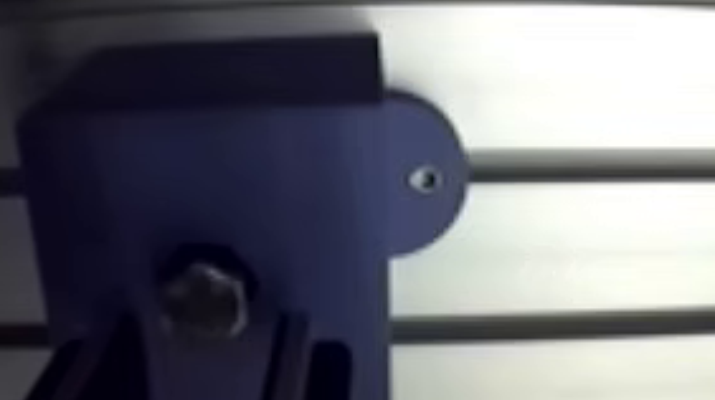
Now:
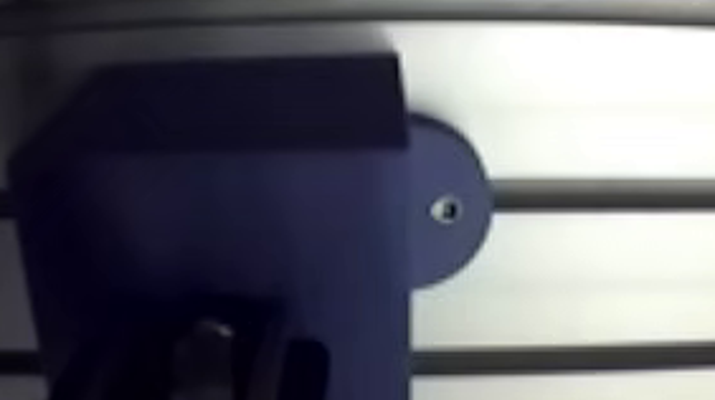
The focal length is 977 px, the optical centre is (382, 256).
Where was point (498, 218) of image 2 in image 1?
[474, 189]
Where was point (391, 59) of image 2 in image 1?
[371, 38]
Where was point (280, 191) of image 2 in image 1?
[267, 147]
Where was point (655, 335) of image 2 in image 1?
[628, 303]
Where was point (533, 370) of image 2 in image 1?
[512, 339]
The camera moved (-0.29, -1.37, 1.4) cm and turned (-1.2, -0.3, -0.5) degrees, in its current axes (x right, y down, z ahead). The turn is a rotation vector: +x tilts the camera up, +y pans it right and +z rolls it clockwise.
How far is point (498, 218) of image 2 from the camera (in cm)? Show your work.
Match in image 1: (474, 189)
Lens distortion: small
Corrected for the turn = (474, 189) rotated by (1.2, 0.3, 0.5) degrees = (480, 169)
Disparity in y = 169 - 218 = -49 px
Pixels from centre = 169 - 256 = -87 px
Depth = (focal length * move down - pixels from centre * move ahead) / disparity = (977 * (-1.37) - (-87) * 1.4) / (-49) = (-1338.49 - (-121.8)) / (-49) = -1216.69 / (-49) = 24.8 cm
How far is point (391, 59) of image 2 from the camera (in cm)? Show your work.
Match in image 1: (371, 38)
Lens distortion: small
Corrected for the turn = (371, 38) rotated by (1.2, 0.3, 0.5) degrees = (378, 16)
Disparity in y = 16 - 59 = -43 px
Pixels from centre = 16 - 256 = -240 px
Depth = (focal length * move down - pixels from centre * move ahead) / disparity = (977 * (-1.37) - (-240) * 1.4) / (-43) = (-1338.49 - (-336)) / (-43) = -1002.49 / (-43) = 23.3 cm
